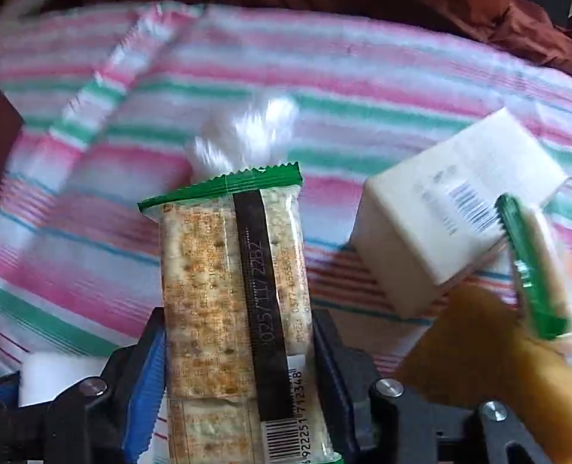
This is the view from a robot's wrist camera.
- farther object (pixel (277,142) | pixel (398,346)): pixel (277,142)
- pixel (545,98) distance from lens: 232 millimeters
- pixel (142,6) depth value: 330 millimeters
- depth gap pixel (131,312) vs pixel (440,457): 102 millimeters
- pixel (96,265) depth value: 183 millimeters
